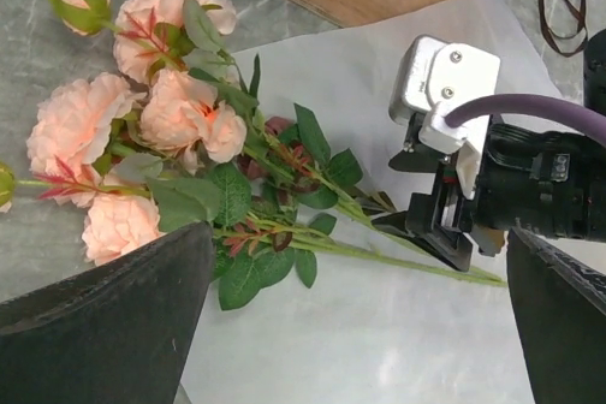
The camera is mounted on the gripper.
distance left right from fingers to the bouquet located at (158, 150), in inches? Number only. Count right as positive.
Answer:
-4.9
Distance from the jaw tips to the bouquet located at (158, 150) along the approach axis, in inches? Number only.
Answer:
4.8
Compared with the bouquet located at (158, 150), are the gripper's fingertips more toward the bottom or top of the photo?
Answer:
bottom
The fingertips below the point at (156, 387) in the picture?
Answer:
no
